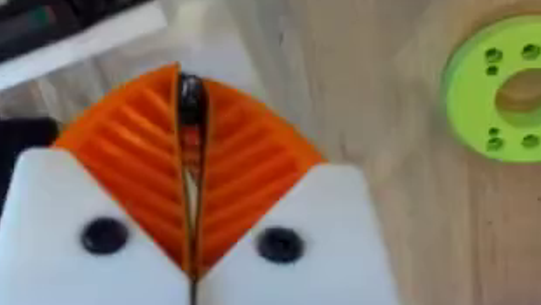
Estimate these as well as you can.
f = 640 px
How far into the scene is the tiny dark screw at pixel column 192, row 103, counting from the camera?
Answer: 184 mm
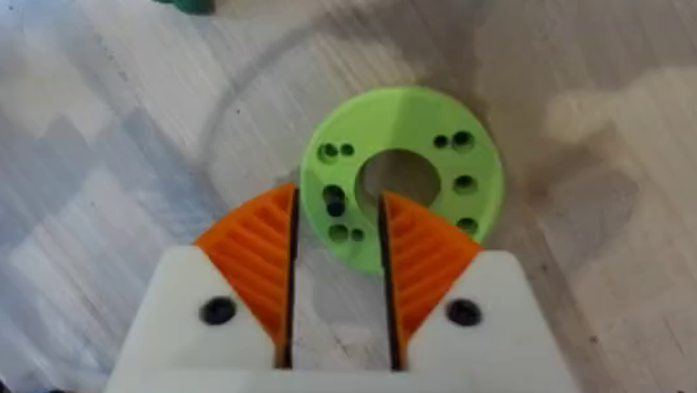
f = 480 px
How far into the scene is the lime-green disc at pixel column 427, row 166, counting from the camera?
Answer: 223 mm
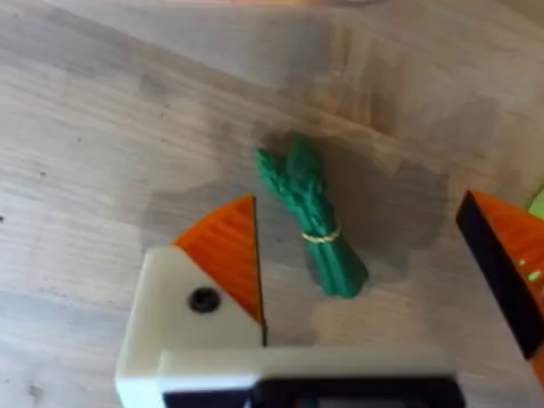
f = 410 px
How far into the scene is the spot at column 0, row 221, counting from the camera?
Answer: 196 mm
